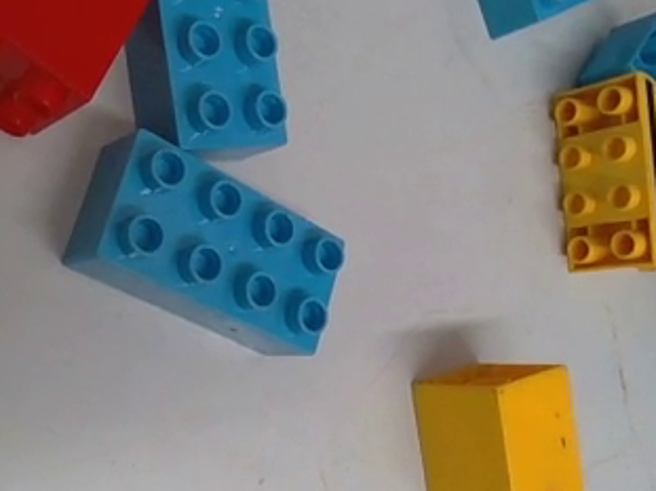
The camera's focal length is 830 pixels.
Operator: Can you tell me which is farther away, the yellow lego @ (496, 443) or the spot at pixel (133, 291)? Answer in JSON.
Robot: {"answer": "yellow lego @ (496, 443)"}
Operator: What's the depth to the blue lego @ (207, 239)? Report lengths in millimeters. Answer in JSON.
Robot: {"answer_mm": 188}
Operator: Let me know the depth of the spot at pixel (3, 234). Report lengths in millimeters. Answer in JSON.
Robot: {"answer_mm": 176}
Operator: Where along the depth axis is the spot at pixel (114, 226), counting from the camera? Report lengths in millimeters. Answer in JSON.
Robot: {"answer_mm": 174}
Operator: camera to the spot at pixel (32, 224) distance pls
Report lengths in millimeters. Answer in JSON.
Robot: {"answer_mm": 181}
Operator: So which is further, the spot at pixel (553, 38) or the spot at pixel (254, 74)? Answer in JSON.
Robot: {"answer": "spot at pixel (553, 38)"}
Operator: Please tell me the depth of the spot at pixel (460, 186) as seen from the camera. Report lengths in millimeters. Answer in JSON.
Robot: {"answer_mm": 277}
